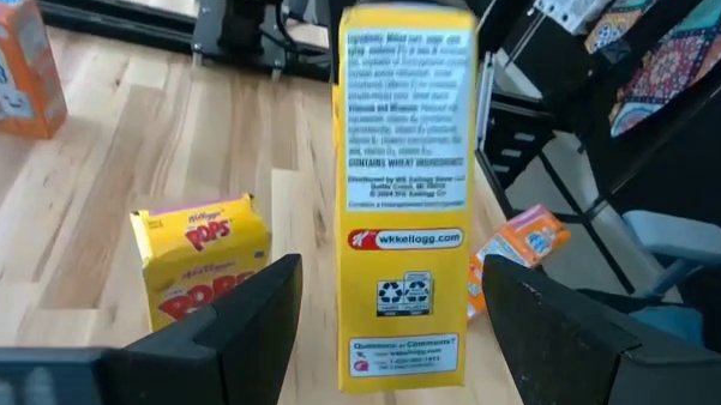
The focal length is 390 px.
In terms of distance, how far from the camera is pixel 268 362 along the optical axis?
7.9 centimetres

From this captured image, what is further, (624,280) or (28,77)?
(624,280)

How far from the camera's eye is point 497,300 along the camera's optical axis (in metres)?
0.097

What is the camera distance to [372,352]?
0.122 meters

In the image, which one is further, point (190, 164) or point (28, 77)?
point (190, 164)

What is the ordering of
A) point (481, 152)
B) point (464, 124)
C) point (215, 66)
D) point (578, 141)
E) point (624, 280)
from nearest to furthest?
point (464, 124), point (215, 66), point (481, 152), point (624, 280), point (578, 141)

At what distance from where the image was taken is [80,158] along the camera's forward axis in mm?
376

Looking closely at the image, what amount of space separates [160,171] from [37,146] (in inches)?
4.29

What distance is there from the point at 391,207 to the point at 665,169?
252.0 cm

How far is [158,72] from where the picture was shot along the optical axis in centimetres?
49.8

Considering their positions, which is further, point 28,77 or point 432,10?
point 28,77

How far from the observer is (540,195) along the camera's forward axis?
7.532ft

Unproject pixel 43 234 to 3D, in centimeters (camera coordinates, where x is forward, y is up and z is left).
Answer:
(31.8, -2.6, 26.1)

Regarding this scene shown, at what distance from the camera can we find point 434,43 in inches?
4.26

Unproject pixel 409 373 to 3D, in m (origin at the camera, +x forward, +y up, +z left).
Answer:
(0.124, -0.055, -0.016)

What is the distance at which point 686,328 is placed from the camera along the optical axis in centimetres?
67.3

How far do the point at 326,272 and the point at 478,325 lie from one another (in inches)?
6.54

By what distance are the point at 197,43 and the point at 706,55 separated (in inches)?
93.02

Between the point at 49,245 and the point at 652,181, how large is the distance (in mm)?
2586

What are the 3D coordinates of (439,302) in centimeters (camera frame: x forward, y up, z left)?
(12.1, -3.1, -2.5)

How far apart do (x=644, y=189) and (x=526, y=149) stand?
1.847m

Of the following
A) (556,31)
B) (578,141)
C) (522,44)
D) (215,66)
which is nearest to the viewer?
(215,66)

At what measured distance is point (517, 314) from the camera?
0.283 ft
